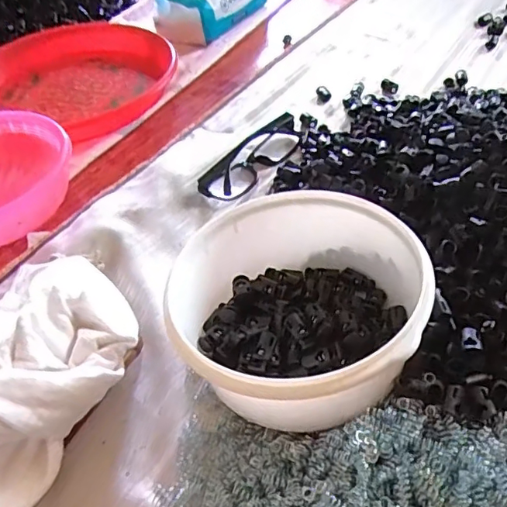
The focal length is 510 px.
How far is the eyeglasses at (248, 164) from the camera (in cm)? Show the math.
Edge pixels: (201, 194), (293, 116)
Physical span: about 12.0 cm
Span in the image = sqrt((293 - 201)^2 + (194 - 116)^2) = 121 px
Depth = focal length * physical span / span in the image = 510 * 12.0 / 121 = 50.6 cm
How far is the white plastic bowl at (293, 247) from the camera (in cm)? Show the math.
Edge pixels: (162, 302), (435, 302)
Physical span: about 18.5 cm
Span in the image = 435 - 162 = 273 px
Depth = focal length * physical span / span in the image = 510 * 18.5 / 273 = 34.6 cm
